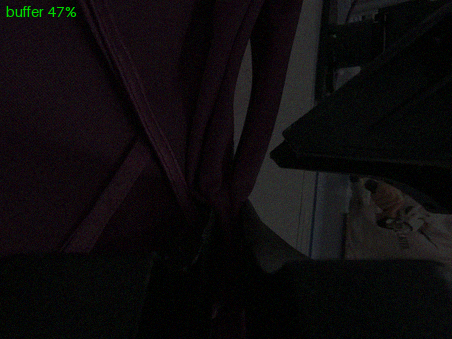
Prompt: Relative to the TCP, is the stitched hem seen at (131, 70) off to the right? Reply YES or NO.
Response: NO

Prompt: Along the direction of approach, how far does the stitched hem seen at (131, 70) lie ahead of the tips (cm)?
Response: approx. 0.5 cm

